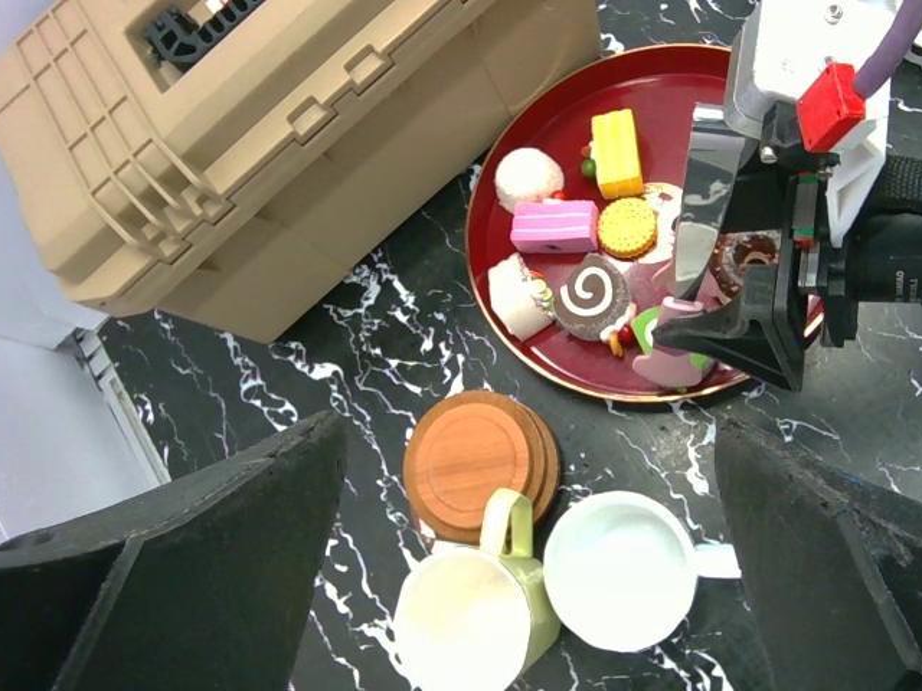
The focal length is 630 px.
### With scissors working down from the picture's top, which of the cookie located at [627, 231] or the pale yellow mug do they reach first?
The cookie

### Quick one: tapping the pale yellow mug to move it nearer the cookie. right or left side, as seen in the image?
Left

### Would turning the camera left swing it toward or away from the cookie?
Away from

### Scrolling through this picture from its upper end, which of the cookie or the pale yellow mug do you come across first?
The cookie

